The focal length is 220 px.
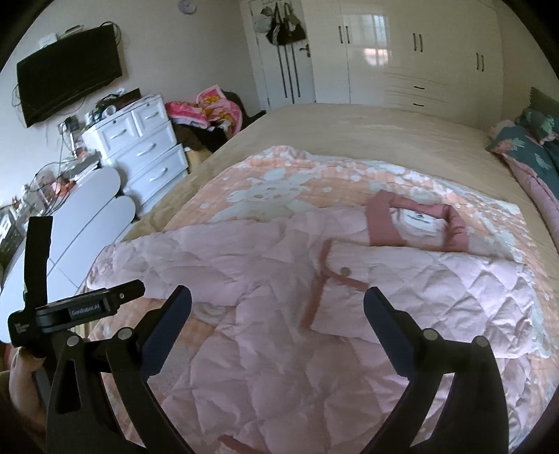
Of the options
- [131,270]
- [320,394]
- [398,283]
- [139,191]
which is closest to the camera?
[320,394]

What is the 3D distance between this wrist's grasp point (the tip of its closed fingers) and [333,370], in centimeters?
17.5

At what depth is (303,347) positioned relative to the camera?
0.801 ft

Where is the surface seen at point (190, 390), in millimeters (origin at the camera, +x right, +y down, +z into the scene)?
(-114, 210, 202)

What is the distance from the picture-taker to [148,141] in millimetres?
1117

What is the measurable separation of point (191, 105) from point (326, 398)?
6.314 ft

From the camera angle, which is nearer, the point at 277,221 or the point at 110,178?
the point at 277,221

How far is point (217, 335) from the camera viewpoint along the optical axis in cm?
26.6

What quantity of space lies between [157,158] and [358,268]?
1.40 m

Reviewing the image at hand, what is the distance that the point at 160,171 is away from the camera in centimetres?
124.8

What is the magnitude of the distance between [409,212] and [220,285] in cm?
39.2

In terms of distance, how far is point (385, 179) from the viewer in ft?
1.67

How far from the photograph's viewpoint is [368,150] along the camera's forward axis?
682mm

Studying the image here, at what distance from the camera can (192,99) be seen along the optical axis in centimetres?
175.6

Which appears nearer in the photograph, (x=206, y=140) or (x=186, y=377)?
(x=186, y=377)

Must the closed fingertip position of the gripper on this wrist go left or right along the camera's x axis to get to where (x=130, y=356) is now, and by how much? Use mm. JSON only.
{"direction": "left", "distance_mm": 53}

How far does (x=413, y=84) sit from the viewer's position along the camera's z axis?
1.57m

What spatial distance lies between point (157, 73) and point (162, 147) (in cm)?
83.7

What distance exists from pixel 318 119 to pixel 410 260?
0.95 meters

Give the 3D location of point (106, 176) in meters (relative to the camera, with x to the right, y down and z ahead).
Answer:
(-0.918, -0.280, 0.847)

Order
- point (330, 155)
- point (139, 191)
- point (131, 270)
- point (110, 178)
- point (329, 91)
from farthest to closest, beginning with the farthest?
point (329, 91) > point (139, 191) > point (110, 178) > point (330, 155) > point (131, 270)

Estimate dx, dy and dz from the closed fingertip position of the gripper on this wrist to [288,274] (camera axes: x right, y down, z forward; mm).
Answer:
(15, 33, 198)

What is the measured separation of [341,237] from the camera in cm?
37.1

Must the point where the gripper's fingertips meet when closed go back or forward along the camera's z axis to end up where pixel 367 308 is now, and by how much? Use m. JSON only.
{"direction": "back", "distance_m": 0.031}

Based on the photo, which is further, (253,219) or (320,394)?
(253,219)

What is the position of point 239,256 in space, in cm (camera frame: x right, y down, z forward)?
(-6.6, 4.6, 35.8)

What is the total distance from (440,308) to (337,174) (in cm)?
42.9
